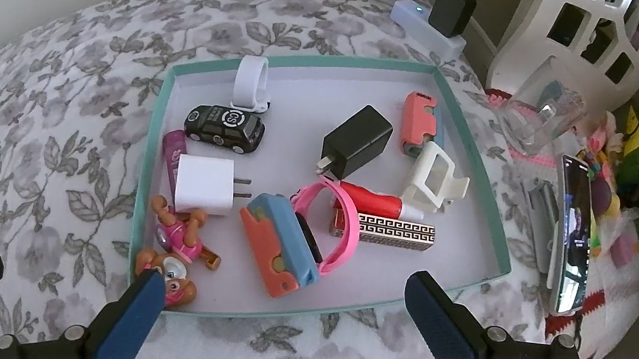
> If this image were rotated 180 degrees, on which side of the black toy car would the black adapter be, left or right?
Left
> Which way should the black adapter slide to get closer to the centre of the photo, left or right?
Left
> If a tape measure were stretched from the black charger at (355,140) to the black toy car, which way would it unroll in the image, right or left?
Left
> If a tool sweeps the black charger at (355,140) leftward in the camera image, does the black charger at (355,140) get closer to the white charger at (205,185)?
Yes
